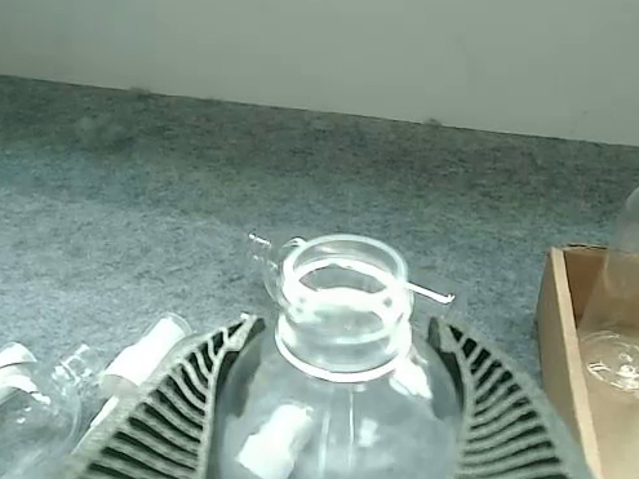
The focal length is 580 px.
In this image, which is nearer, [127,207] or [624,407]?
[624,407]

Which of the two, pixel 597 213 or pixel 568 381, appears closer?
pixel 568 381

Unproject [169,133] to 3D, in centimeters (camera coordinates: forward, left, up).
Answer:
(44.3, 11.4, 8.0)

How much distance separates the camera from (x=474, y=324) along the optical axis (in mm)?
287

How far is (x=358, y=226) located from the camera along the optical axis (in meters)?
0.351

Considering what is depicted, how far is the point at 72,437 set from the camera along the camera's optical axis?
0.778 ft

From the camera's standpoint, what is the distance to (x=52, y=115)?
0.465 metres

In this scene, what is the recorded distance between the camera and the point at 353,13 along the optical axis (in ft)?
1.387

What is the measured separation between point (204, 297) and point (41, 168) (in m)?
0.181

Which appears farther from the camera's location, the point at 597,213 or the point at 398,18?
the point at 398,18

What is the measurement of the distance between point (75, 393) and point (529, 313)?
0.708 feet

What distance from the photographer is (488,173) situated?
399 millimetres

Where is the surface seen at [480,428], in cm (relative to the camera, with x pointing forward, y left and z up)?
(9.4, -2.6, -3.0)

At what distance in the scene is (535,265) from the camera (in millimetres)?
323

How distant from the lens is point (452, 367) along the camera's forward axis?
0.108m

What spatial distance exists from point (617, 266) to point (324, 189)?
19.7 cm

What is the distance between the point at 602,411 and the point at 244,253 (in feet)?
0.637
